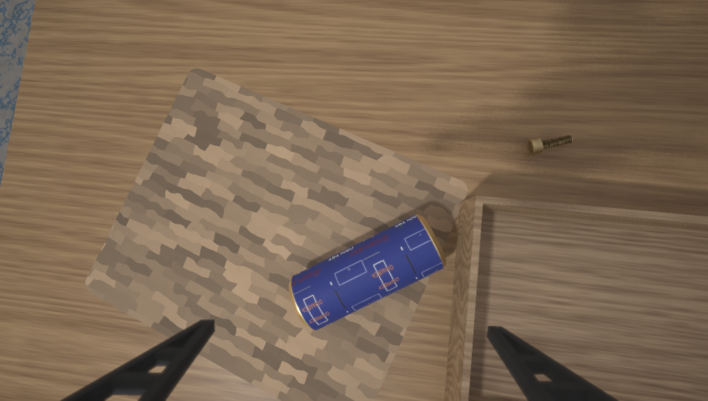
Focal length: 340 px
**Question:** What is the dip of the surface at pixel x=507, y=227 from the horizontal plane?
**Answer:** 0 degrees

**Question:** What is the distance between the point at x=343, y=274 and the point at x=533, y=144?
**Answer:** 21.0 centimetres

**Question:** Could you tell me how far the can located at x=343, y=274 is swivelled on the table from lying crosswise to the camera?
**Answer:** 26 degrees

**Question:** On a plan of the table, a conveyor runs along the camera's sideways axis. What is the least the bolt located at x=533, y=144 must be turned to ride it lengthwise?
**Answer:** 11 degrees

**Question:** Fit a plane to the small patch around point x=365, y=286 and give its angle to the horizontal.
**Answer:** 18 degrees

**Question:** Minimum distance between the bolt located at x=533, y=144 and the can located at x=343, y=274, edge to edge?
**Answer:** 12.1 centimetres

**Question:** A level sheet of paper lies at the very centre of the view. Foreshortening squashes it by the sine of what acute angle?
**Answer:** 82 degrees

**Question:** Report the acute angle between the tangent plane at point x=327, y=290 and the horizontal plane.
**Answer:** 5 degrees

